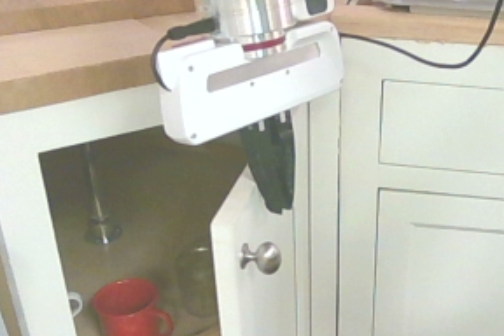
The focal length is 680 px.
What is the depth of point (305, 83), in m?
0.653
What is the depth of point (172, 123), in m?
0.573
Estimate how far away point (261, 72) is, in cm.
61.3
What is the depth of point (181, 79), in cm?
55.3
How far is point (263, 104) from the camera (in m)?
0.619
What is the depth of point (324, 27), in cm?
65.4
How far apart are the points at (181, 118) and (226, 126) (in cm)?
4.5
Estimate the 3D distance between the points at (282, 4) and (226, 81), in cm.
8.1
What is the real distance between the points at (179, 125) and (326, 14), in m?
0.184
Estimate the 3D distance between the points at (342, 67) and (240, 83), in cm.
12.8
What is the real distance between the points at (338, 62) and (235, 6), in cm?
14.4
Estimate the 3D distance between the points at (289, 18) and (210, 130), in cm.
12.0
